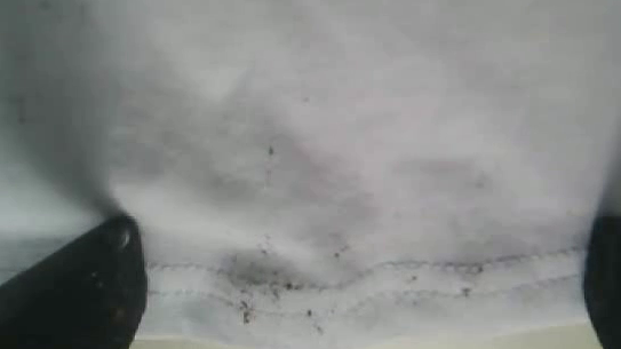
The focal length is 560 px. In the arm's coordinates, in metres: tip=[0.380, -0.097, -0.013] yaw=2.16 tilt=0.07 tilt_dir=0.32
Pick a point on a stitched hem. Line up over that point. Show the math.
Stitched hem: at (366, 291)
Spot straight below the gripper: (370, 254)
Gap right in the picture: about -0.001 m
Gap up in the picture: about -0.008 m
Picture right, in the arm's axes = (cos(yaw), sin(yaw)) = (cos(2.16), sin(2.16)) = (-0.556, 0.831)
Picture up, in the arm's axes = (-sin(yaw), cos(yaw)) = (-0.831, -0.556)
Move = gap right * picture right + gap up * picture up = -0.001 * (-0.556, 0.831) + (-0.008) * (-0.831, -0.556) = (0.007, 0.004) m
Goal = tip + move = (0.380, -0.097) + (0.007, 0.004) = (0.387, -0.093) m
Length of the move = sqrt(0.007^2 + 0.004^2) = 0.008 m
Lined up to begin with (within 0.02 m)? 0.008 < 0.02, so yes
